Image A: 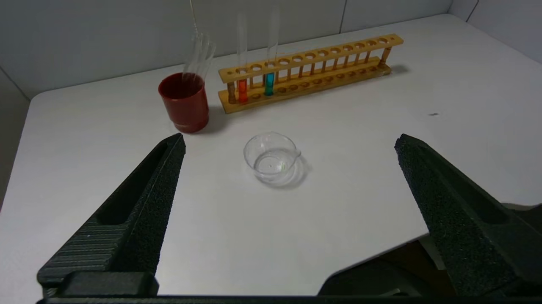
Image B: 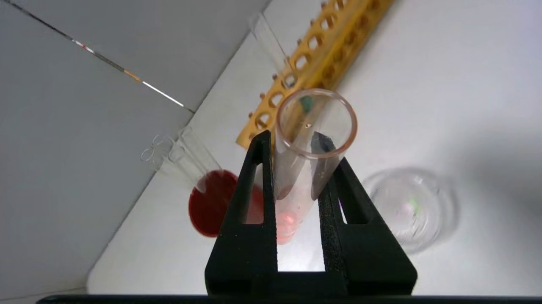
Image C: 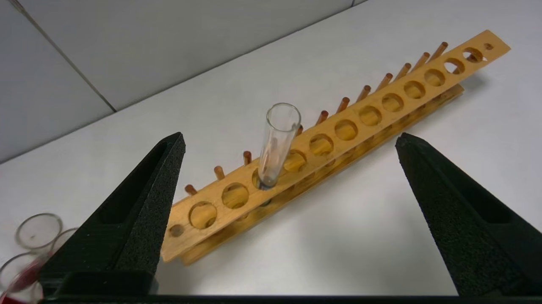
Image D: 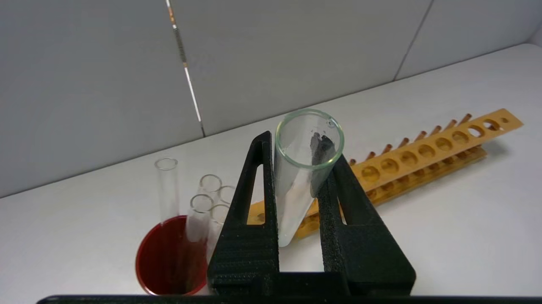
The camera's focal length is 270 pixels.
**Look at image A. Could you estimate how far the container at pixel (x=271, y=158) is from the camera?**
It's about 48.4 centimeters away.

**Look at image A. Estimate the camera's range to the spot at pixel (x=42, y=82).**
About 60.4 centimeters.

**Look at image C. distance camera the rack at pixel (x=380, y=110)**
26.2 centimeters from the camera.

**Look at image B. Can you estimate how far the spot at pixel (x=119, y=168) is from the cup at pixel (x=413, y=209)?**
44.4 centimeters or so.

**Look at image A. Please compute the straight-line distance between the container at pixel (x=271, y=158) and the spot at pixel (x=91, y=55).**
Just about 47.0 centimeters.

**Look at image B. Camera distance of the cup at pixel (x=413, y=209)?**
31.3 centimeters.

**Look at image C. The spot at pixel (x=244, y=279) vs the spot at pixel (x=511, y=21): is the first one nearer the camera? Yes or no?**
Yes.

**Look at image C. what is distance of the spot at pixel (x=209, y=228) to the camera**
About 21.4 centimeters.

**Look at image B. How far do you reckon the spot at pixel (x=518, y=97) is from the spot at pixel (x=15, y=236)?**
They're about 67.4 centimeters apart.

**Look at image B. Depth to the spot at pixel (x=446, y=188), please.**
The spot at pixel (x=446, y=188) sits about 30.4 centimeters away.

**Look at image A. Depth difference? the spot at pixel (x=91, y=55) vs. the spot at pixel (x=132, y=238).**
Roughly 52.4 centimeters farther from the camera.

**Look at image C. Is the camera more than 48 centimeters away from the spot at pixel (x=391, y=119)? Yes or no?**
No.

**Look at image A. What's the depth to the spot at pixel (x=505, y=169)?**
The depth is 46.8 centimeters.

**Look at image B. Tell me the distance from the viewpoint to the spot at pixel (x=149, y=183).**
I'd say 51.8 centimeters.

